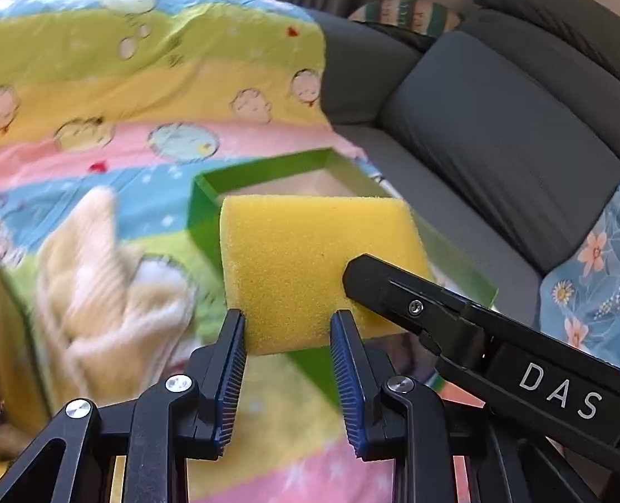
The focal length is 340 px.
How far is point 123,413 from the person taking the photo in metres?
0.06

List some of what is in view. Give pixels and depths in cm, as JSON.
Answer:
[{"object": "cream towel", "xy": [99, 285], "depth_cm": 21.1}, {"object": "grey sofa", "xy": [517, 140], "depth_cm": 60.5}, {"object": "yellow sponge block", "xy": [311, 252], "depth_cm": 12.8}, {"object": "green box", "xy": [205, 196], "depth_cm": 27.8}]

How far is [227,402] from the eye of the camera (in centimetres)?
7.4

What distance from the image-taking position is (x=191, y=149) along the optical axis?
42.7cm

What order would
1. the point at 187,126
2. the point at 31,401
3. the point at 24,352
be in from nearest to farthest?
1. the point at 31,401
2. the point at 24,352
3. the point at 187,126

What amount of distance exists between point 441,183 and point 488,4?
0.59 metres

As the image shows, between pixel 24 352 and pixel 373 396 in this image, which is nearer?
pixel 373 396

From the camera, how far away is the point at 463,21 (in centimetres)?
76.5

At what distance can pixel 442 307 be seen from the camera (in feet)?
0.28

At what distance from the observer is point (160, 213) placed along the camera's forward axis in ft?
1.11

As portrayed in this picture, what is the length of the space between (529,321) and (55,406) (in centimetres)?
60.1

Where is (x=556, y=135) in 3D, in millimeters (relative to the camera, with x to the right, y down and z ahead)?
(538, -237, 568)

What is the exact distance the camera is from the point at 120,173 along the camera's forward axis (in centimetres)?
35.7

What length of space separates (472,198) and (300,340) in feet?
2.19

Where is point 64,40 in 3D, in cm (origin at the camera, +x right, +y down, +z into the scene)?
(-35.3, -30.3, 32.9)

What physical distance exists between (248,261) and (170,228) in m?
0.24

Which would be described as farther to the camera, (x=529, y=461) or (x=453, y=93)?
(x=453, y=93)

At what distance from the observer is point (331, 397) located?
25.8 centimetres
